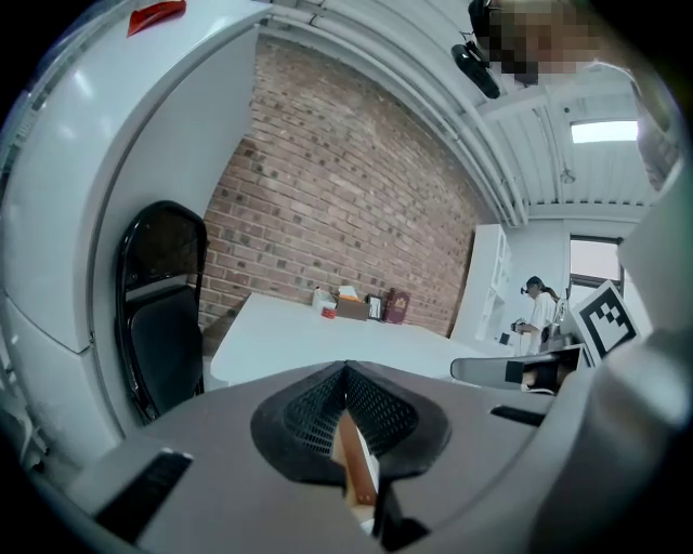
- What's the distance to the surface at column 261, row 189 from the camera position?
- 68.4 centimeters
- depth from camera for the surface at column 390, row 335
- 72.4 centimeters
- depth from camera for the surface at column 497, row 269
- 132.0 centimeters
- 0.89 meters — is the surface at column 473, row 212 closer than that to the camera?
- nope
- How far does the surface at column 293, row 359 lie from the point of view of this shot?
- 30.9 centimeters
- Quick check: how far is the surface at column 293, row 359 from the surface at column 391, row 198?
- 107.0 centimeters
